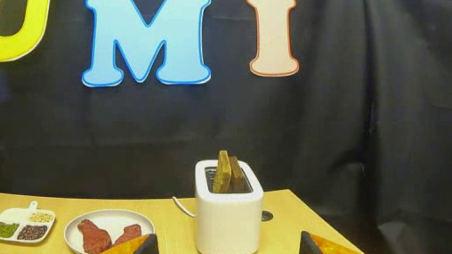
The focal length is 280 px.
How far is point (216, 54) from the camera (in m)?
0.822
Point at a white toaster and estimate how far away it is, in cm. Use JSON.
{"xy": [228, 219], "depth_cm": 49.3}
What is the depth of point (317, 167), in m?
0.958
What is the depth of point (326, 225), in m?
0.619
